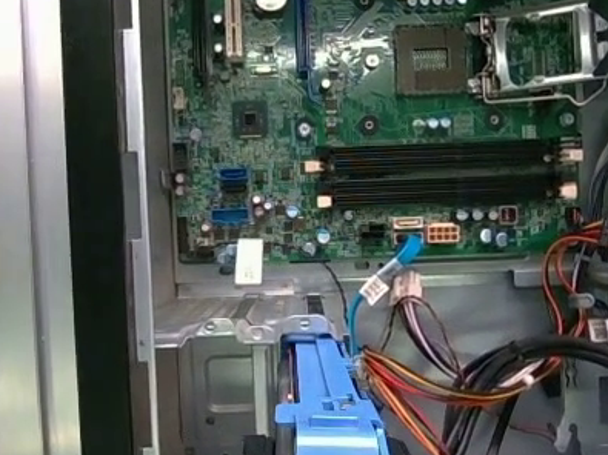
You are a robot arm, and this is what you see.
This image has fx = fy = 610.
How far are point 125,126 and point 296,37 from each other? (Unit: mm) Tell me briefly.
178mm or so.
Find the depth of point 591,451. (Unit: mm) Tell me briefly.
The camera is 329mm from point 591,451.
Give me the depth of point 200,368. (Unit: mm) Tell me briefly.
About 385mm from the camera.
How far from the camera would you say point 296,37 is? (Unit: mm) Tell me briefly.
365mm, roughly.
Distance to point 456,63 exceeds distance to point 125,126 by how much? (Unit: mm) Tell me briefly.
The gap is 149mm.
